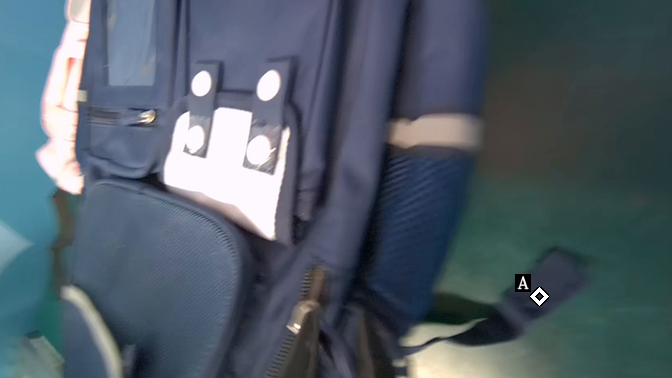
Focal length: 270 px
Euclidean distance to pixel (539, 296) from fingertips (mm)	166
